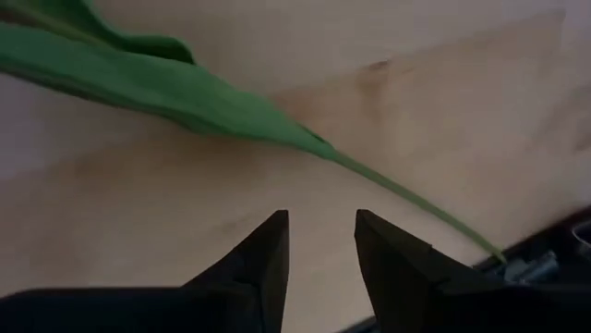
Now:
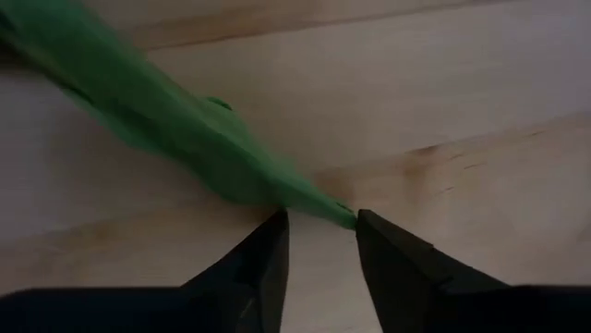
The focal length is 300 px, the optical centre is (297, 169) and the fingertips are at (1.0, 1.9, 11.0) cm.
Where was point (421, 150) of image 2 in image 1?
[373, 62]
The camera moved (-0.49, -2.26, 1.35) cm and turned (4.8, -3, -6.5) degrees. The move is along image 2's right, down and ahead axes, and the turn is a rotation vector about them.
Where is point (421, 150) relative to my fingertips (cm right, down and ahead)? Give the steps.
In image 1: (373, 62)
Lens distortion: small
Without the rotation = (373, 62) rotated by (-4.8, 3, 6.5) degrees = (398, 98)
Parallax in y = 98 - 150 = -52 px
Pixels from centre = 98 - 169 = -71 px
Depth = (focal length · move down - pixels from centre · move ahead) / parallax = (300 · (-2.26) - (-71) · 1.35) / (-52) = (-678 - (-95.85)) / (-52) = -582.15 / (-52) = 11.2 cm
Right of the camera = (x - centre x) · depth / focal length = (421 - 297) · 11.2 / 300 = 4.6 cm
Down from the camera = (y - centre y) · depth / focal length = (150 - 169) · 11.2 / 300 = -0.7 cm
Offset = (right, down, depth) - fingertips = (4.6, -0.7, 11.2) - (1.0, 1.9, 11.0) = (3.6, -2.6, 0.2) cm
Between the fingers? no
